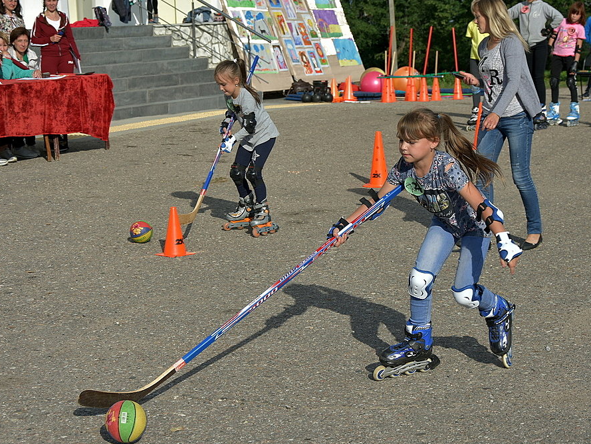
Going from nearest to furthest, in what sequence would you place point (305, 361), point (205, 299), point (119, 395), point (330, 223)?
point (119, 395)
point (305, 361)
point (205, 299)
point (330, 223)

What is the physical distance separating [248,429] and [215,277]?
265 cm

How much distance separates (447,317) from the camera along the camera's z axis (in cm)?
585

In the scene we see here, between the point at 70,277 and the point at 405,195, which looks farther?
the point at 405,195

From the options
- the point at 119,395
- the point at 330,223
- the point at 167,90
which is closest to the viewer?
the point at 119,395

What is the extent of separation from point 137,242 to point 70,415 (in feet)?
11.6

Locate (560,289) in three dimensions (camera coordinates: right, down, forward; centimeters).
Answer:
(189, 48, 641)

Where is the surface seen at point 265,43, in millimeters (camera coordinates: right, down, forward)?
(-729, -4340, 21893)

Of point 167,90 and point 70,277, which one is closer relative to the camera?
point 70,277

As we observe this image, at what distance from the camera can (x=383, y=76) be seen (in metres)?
21.5

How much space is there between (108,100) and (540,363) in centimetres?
923

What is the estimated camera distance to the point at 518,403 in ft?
14.9

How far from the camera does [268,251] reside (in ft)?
24.9

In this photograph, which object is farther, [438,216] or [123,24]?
[123,24]

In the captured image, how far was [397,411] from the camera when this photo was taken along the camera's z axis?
4.47 meters

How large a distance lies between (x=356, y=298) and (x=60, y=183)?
17.9 feet

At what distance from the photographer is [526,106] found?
7.36 meters

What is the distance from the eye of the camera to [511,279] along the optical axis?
22.2 feet

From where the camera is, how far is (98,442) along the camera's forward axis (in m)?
4.17

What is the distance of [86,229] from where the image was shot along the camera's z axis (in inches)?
331

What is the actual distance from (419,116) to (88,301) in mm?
2883

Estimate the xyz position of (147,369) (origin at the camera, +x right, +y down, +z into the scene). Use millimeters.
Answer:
(-831, 823, 5031)

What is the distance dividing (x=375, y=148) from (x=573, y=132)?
17.5 ft
